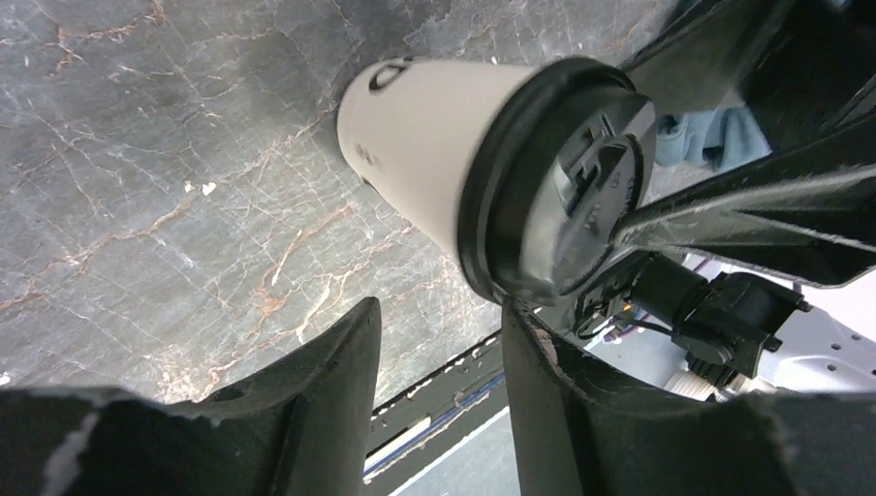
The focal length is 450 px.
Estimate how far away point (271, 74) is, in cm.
18.5
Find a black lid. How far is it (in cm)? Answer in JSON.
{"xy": [564, 157], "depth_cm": 12.5}
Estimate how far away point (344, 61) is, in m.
0.200
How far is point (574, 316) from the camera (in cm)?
45.6
